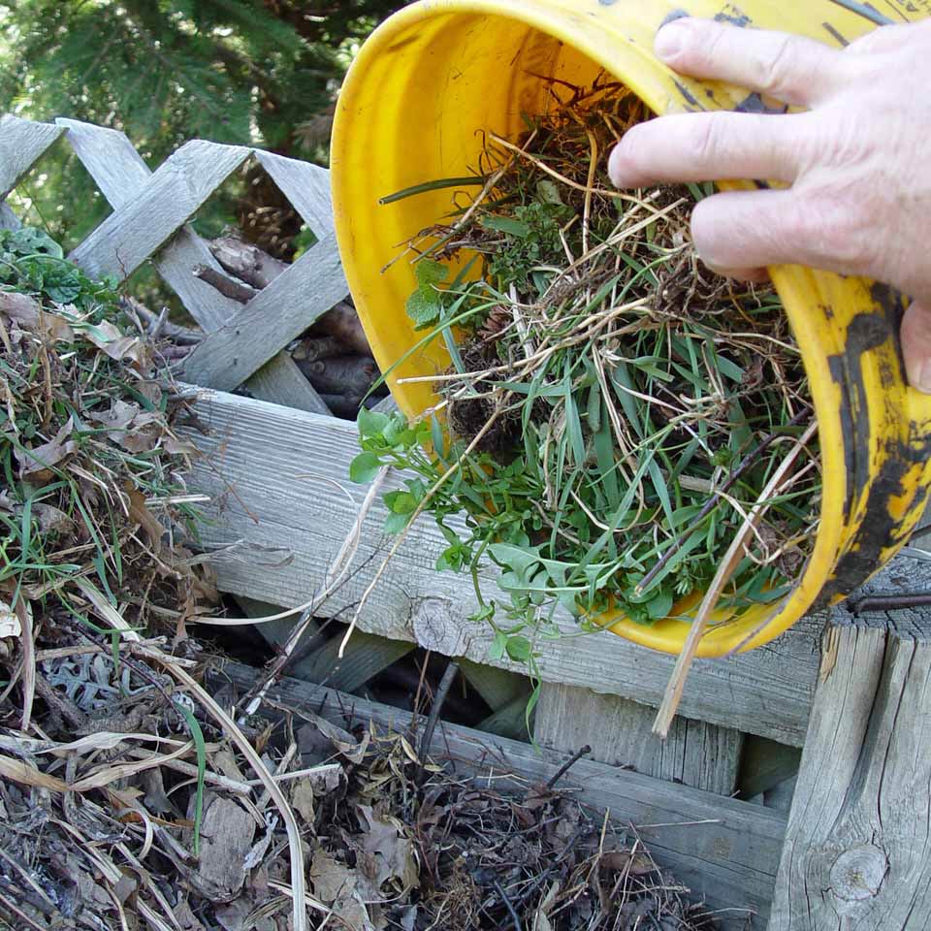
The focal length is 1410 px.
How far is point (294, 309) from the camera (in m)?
0.897
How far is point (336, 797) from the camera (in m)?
0.813
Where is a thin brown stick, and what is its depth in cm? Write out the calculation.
Pixel: (720, 587)
Edges: (653, 729), (813, 421)
Apparent size = √((813 − 653)² + (729 − 421)²) = 347 px
Actual size ≈ 14.0 cm
Distance = focal length × actual size / apparent size = 1410 × 14.0 / 347 = 56.9 cm
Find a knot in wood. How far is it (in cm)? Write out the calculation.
Pixel: (858, 873)
Edges: (835, 896), (882, 850)
Apparent size = √((882 − 835)² + (896 − 850)²) = 66 px
Actual size ≈ 3.2 cm
Distance = focal length × actual size / apparent size = 1410 × 3.2 / 66 = 68.4 cm
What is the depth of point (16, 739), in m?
0.718
